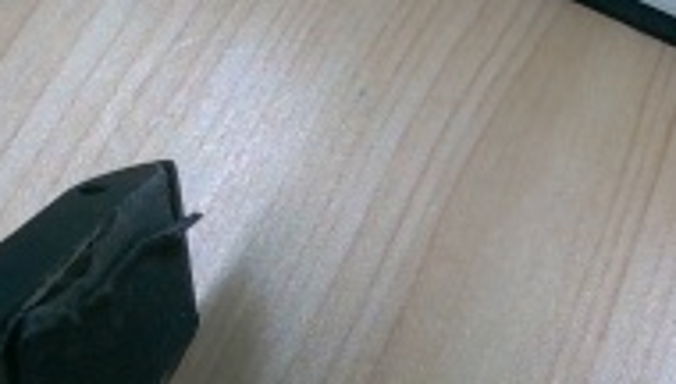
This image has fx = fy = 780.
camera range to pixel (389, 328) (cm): 10.0
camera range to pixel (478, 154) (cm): 10.9
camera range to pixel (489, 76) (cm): 11.5
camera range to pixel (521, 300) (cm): 9.9
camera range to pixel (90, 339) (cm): 7.3
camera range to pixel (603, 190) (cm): 10.4
